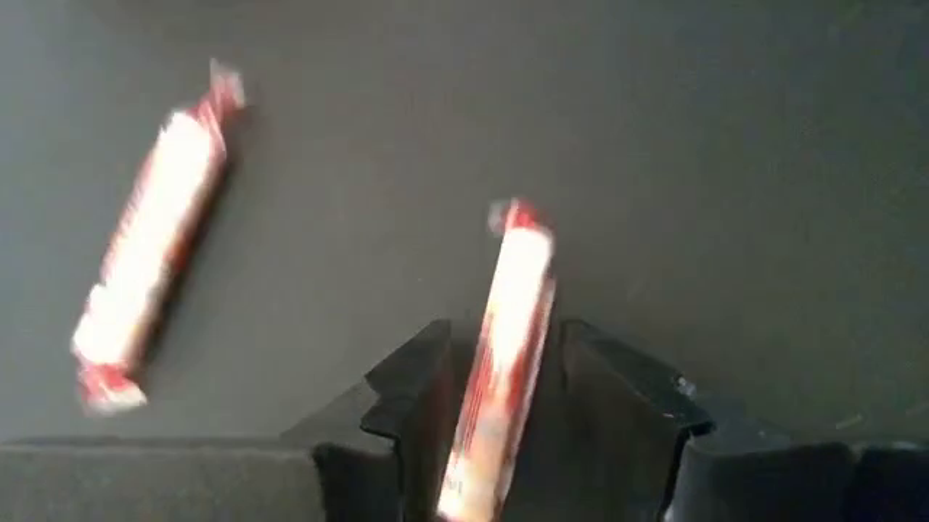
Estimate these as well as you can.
From where the picture was taken, the pinkish-white stick located at (497,360) is about 10 cm away.
